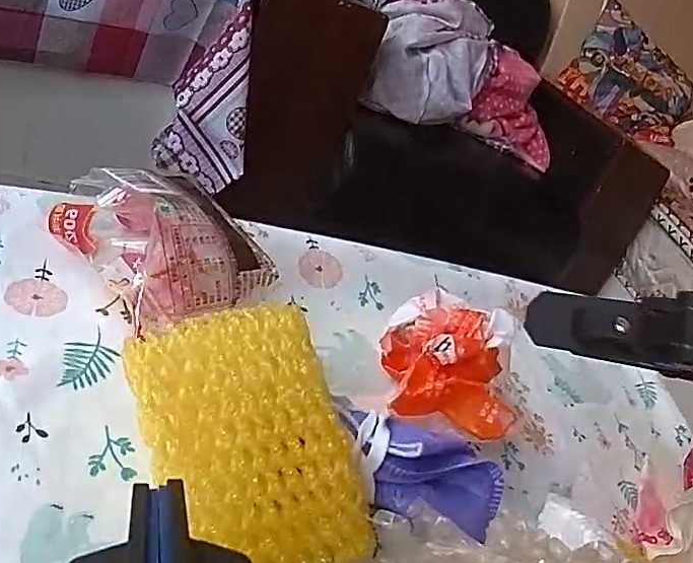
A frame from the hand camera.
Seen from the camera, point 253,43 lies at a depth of 0.826 meters.
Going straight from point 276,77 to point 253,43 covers 0.061 meters.
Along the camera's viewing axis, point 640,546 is 0.253 meters out.
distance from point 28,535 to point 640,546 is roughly 0.259 meters
